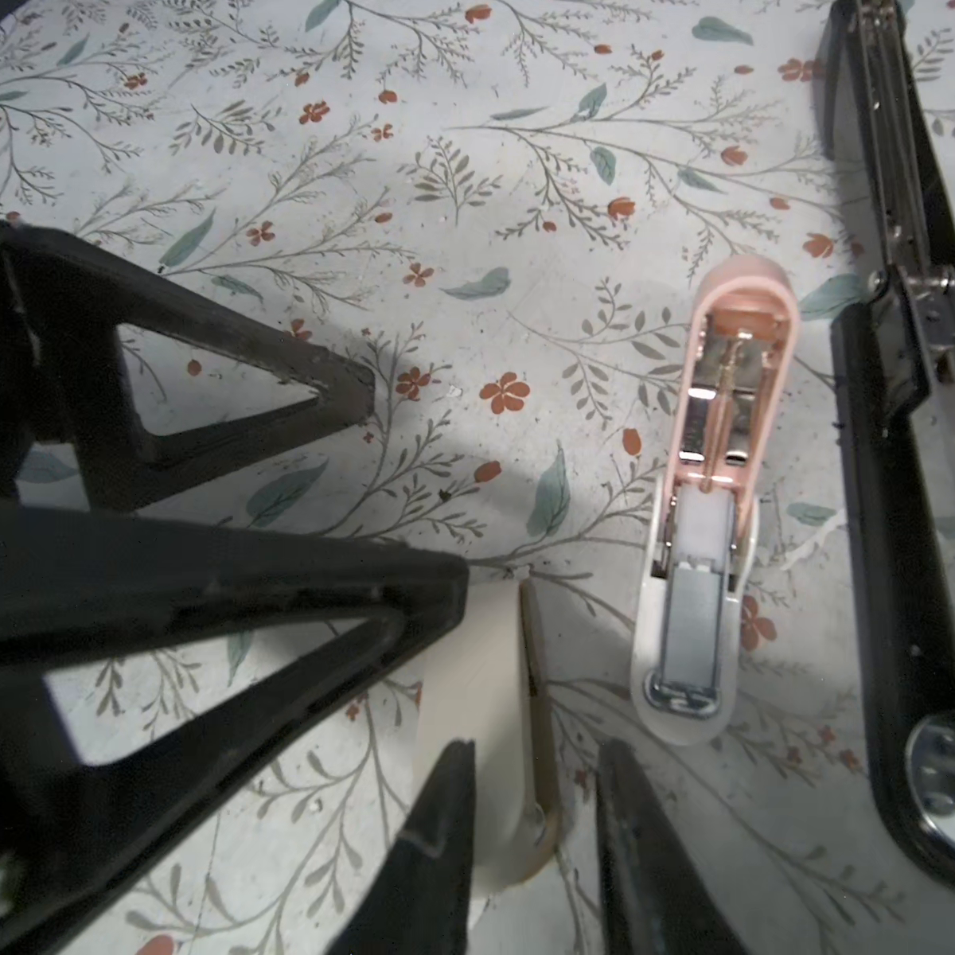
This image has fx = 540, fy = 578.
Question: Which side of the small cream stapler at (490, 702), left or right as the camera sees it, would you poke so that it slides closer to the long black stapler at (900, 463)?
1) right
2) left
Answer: 2

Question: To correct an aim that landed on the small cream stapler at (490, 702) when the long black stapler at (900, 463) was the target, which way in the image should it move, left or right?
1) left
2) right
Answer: 2

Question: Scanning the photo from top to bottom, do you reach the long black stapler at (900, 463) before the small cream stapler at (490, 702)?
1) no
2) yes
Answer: 2

